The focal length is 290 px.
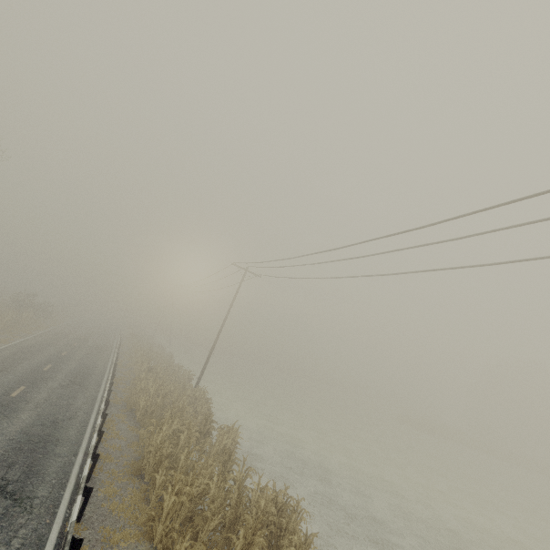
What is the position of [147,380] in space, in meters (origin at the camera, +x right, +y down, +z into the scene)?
(-9.61, 8.03, 22.24)

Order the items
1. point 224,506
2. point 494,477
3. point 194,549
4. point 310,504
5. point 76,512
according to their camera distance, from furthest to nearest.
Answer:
point 494,477
point 310,504
point 224,506
point 194,549
point 76,512

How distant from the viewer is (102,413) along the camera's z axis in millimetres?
13580

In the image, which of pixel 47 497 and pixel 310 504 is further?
pixel 310 504

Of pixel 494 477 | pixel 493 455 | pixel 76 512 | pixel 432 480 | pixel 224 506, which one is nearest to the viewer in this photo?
pixel 76 512

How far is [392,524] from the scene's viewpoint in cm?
1437

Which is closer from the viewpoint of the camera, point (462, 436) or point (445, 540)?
point (445, 540)

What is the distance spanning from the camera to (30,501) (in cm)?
812

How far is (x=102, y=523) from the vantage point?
841 centimetres

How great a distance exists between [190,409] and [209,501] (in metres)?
8.99

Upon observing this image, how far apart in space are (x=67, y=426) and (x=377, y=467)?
2229 centimetres

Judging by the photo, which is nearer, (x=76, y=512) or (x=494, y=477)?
(x=76, y=512)

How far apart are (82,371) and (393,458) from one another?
2892cm

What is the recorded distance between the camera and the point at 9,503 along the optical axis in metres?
7.82

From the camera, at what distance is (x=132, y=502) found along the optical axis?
9553 mm

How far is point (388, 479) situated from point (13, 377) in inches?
992

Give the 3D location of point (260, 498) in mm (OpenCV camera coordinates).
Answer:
(-456, 7401, 9609)

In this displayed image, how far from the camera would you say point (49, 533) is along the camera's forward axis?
24.1ft

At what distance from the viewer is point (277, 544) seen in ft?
28.2

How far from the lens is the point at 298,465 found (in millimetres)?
18059
